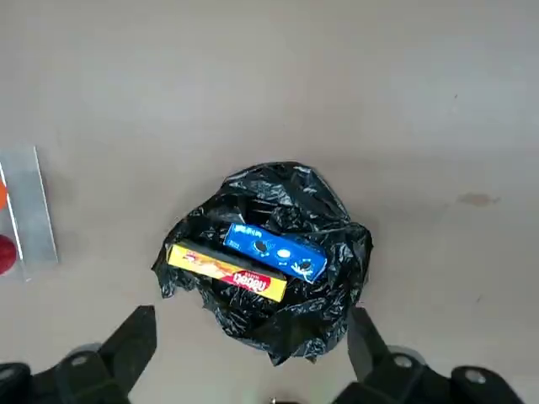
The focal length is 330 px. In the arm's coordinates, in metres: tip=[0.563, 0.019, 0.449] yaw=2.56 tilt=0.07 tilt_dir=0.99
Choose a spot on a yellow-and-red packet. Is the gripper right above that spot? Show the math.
Yellow-and-red packet: at (266, 284)
Going straight down, the gripper lands at: (269, 192)
Offset right in the image ≈ -0.005 m
Offset up in the image ≈ -0.154 m
Image right, in the arm's axes = (cos(yaw), sin(yaw)) = (cos(2.56), sin(2.56)) = (-0.836, 0.549)
Image up, in the arm's axes = (-sin(yaw), cos(yaw)) = (-0.549, -0.836)
Move = offset right * image right + offset up * image up = -0.005 * (-0.836, 0.549) + (-0.154) * (-0.549, -0.836) = (0.089, 0.126) m
Goal = tip + move = (0.563, 0.019) + (0.089, 0.126) = (0.652, 0.145) m
Length of the move = sqrt(0.089^2 + 0.126^2) = 0.154 m
Lined up (within 0.02 m)? 0.154 >= 0.02, so no
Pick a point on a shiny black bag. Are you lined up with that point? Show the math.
Shiny black bag: at (283, 198)
Going straight down, the gripper lands at: (269, 192)
Offset right in the image ≈ 0.022 m
Offset up in the image ≈ -0.008 m
Image right, in the arm's axes = (cos(yaw), sin(yaw)) = (cos(2.56), sin(2.56)) = (-0.836, 0.549)
Image up, in the arm's axes = (-sin(yaw), cos(yaw)) = (-0.549, -0.836)
Move = offset right * image right + offset up * image up = 0.022 * (-0.836, 0.549) + (-0.008) * (-0.549, -0.836) = (-0.014, 0.019) m
Goal = tip + move = (0.563, 0.019) + (-0.014, 0.019) = (0.549, 0.038) m
Length of the move = sqrt((-0.014)^2 + 0.019^2) = 0.024 m
Lined up (within 0.02 m)? 0.024 >= 0.02, so no
